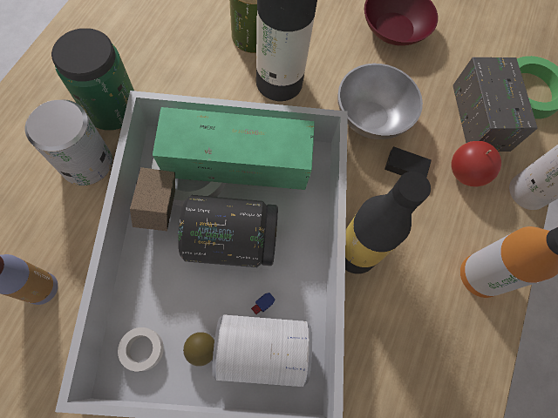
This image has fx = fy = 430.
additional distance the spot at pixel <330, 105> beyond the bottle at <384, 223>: 0.249m
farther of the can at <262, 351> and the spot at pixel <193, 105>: the spot at pixel <193, 105>
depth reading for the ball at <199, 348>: 0.506m
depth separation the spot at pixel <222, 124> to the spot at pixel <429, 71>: 0.177m
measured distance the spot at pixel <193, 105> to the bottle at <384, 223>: 0.315m
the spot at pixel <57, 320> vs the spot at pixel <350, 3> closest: the spot at pixel <57, 320>
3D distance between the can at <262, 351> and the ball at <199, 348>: 0.082m
